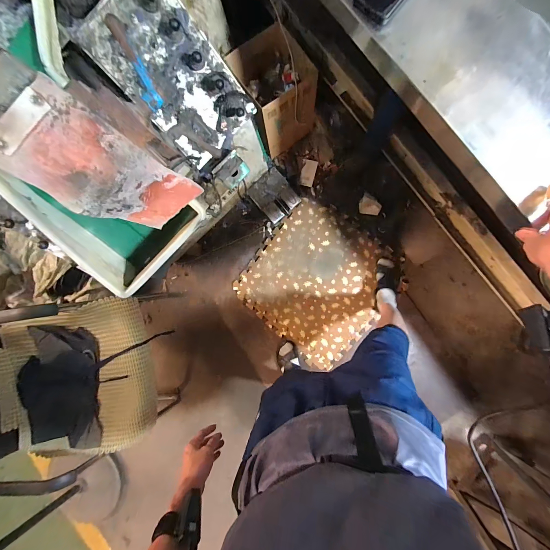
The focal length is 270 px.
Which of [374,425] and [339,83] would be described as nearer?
[374,425]

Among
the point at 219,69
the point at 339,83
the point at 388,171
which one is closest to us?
the point at 219,69

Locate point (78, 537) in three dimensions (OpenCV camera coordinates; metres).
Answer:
(-0.994, 1.327, 1.387)

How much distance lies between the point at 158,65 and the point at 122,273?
1.547ft

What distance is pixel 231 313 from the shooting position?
1408mm

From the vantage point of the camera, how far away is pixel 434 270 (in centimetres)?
123.8

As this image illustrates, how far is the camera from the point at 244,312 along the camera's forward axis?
4.508 feet

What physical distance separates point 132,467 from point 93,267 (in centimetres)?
154.1

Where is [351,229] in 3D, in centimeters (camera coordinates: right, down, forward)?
(35.1, -20.9, 126.1)

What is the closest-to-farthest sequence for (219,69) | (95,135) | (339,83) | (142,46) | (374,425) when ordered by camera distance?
(95,135) < (374,425) < (142,46) < (219,69) < (339,83)

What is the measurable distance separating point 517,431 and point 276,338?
3.452 feet

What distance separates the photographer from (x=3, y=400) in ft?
3.644

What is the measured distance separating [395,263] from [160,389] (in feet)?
4.241

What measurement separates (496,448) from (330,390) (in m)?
1.077

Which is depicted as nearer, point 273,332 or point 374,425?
point 374,425

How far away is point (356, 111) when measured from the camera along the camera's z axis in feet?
3.682

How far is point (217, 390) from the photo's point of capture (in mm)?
1497

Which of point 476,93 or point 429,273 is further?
point 429,273

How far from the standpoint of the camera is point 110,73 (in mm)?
582

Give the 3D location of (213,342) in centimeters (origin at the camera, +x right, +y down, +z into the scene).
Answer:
(-33.8, 36.9, 150.2)

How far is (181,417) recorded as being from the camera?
1547 mm

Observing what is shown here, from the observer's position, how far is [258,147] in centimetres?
103.0

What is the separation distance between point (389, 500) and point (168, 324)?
4.680 feet
